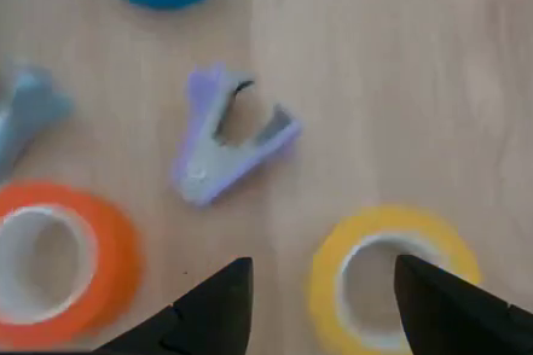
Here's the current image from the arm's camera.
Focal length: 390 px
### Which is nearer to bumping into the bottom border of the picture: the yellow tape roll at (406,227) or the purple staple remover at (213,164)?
the yellow tape roll

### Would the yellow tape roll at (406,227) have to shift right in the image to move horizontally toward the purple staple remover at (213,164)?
no

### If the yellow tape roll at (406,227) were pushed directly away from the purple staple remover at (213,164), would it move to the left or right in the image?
right

